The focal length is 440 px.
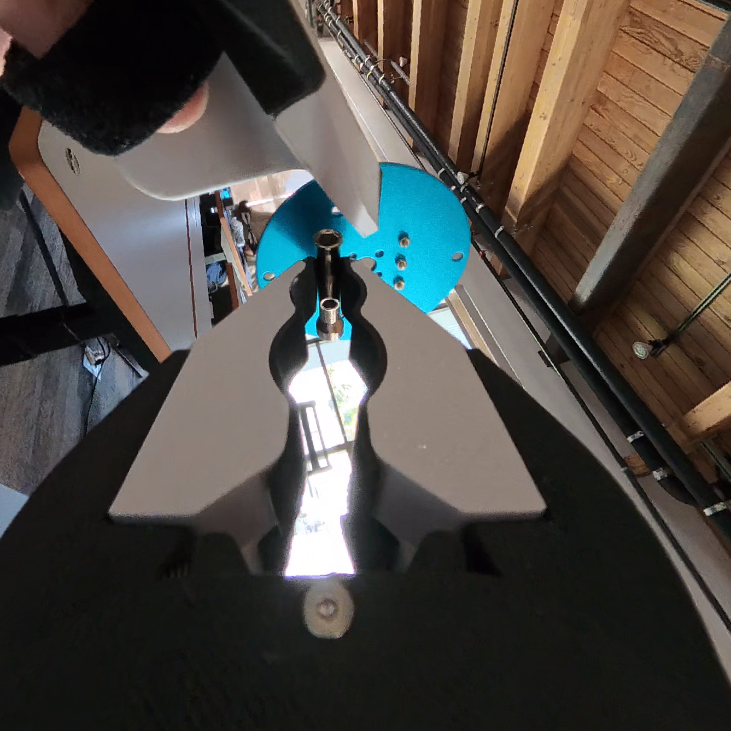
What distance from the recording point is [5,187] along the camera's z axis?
853 mm

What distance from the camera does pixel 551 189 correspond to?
372.8 cm

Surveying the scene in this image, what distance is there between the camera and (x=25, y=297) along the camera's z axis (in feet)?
5.31

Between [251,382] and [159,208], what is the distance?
103.3 cm

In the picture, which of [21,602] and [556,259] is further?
[556,259]

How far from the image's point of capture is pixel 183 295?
39.00 inches

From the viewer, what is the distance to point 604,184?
3.22m

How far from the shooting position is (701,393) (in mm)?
3154

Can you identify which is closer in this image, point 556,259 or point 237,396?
point 237,396

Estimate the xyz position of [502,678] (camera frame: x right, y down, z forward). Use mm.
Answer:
(13, 31, 52)

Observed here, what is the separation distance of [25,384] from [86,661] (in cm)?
192.6

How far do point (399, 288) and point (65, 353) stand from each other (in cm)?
214.2

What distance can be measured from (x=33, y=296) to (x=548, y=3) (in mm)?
3839

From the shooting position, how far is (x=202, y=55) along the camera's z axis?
0.07 meters

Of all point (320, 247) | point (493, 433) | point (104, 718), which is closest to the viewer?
point (104, 718)

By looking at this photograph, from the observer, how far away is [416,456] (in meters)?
0.08

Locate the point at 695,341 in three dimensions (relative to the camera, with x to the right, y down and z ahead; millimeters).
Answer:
(2107, -216, 3019)
